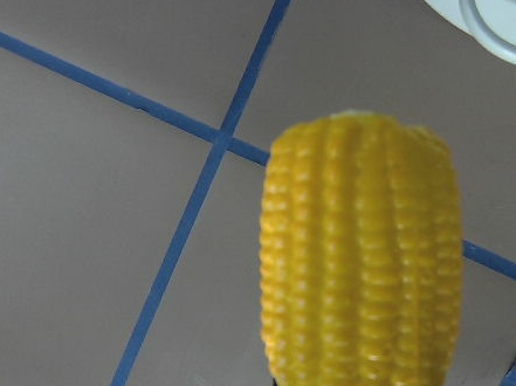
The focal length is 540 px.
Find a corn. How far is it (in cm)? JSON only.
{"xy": [360, 220], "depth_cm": 13.0}
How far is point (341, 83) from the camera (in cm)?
35.4
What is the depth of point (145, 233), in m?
0.373
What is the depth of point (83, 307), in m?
0.380
